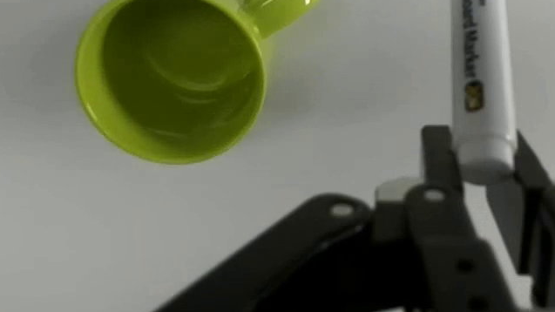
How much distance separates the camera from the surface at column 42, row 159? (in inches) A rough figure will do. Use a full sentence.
In this image, the depth of the surface at column 42, row 159 is roughly 17 in.
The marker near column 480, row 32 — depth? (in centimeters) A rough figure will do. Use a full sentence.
The marker near column 480, row 32 has a depth from the camera of 16 cm.
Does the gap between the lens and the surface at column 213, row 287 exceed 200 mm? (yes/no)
No.
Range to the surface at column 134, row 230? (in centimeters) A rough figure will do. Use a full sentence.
The distance between the lens and the surface at column 134, row 230 is 44 cm.
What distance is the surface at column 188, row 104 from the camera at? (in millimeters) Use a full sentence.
The camera is separated from the surface at column 188, row 104 by 377 mm.
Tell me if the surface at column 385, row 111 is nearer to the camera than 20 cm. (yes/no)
No.
